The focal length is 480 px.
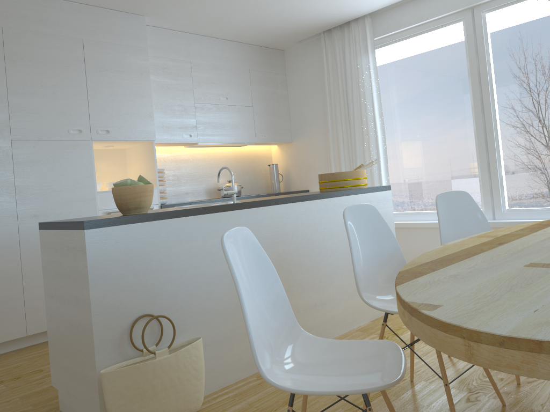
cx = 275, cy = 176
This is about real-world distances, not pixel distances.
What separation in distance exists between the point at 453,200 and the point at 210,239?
1413 millimetres

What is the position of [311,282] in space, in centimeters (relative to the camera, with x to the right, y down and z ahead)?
(23, 67, 301)

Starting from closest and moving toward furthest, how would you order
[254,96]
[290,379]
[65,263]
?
[290,379] < [65,263] < [254,96]

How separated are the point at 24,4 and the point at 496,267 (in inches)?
149

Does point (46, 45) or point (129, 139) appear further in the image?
point (129, 139)

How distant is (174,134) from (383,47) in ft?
7.67

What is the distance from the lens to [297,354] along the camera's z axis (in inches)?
61.2

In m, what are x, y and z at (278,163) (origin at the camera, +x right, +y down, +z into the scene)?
(0.04, -0.16, 6.08)

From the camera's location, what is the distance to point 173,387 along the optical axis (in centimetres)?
212

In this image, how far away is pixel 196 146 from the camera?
5.22 meters

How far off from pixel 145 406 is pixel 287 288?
3.56 ft

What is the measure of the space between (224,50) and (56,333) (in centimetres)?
365

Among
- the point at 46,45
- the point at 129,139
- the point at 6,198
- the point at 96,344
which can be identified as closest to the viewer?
the point at 96,344

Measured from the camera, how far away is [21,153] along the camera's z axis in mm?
3569

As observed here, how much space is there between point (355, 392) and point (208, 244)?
1396mm

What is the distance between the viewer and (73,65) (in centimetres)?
389

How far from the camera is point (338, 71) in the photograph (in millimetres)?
5219

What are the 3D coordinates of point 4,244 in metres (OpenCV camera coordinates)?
(-1.96, 0.50, 3.44)

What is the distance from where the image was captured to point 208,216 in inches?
98.5

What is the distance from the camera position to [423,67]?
4.67 m

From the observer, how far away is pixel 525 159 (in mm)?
4043

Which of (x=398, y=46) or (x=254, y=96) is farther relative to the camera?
(x=254, y=96)

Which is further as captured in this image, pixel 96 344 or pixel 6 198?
pixel 6 198
